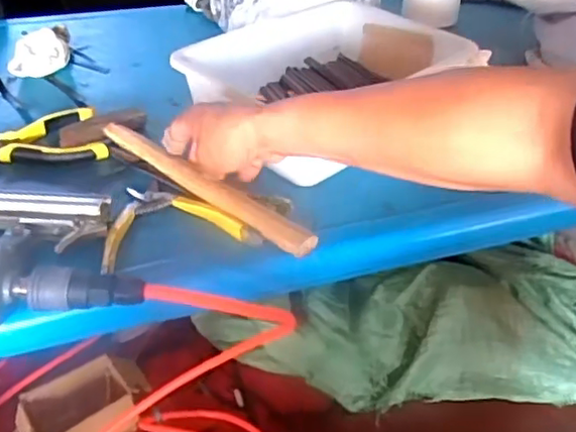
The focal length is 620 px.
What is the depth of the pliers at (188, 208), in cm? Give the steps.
Edges: (101, 272), (260, 240)
Real size across the line of sight ≈ 13.2 cm
Size in pixels = √((260 − 101)² + (272 − 240)²) = 162 px
Depth = focal length × real size ÷ size in pixels = 620 × 13.2 ÷ 162 = 50.5 cm
